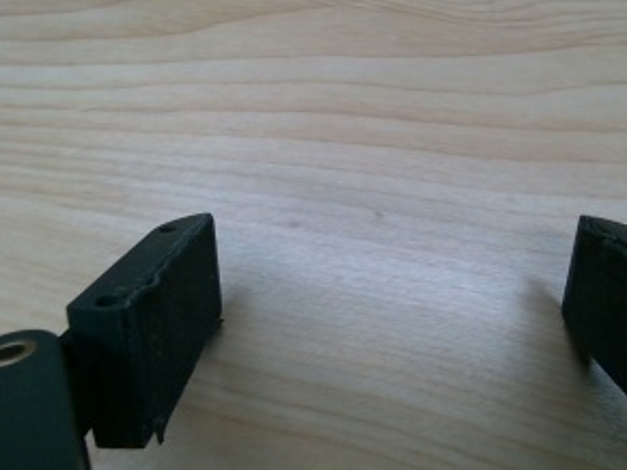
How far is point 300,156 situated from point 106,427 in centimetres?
7.8

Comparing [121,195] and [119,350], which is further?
[121,195]

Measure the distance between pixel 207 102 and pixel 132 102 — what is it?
21 mm

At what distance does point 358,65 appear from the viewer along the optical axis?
5.35 inches

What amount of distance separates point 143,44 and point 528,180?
120 millimetres

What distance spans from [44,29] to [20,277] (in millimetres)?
85

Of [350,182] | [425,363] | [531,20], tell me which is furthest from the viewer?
[531,20]

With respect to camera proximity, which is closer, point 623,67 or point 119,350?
point 119,350

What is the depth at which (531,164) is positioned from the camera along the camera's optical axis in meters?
0.117

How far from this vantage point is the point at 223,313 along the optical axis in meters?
0.106

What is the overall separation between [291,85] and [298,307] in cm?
6.6

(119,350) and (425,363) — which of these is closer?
(119,350)

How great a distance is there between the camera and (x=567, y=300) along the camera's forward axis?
9.7 centimetres

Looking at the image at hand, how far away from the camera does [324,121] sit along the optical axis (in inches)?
5.03

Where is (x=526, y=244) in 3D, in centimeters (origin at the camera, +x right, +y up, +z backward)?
(5.1, -0.2, -10.7)

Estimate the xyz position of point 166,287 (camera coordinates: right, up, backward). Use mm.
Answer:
(-22, -8, -72)

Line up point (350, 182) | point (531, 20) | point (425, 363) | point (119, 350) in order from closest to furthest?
1. point (119, 350)
2. point (425, 363)
3. point (350, 182)
4. point (531, 20)

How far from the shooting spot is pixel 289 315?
4.11 inches

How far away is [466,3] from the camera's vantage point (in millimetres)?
145

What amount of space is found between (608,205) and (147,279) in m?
0.106

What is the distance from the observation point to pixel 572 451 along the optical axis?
8.8 cm

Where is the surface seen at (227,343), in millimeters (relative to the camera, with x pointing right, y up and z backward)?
(-18, -23, -103)

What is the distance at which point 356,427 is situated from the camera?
9.3cm
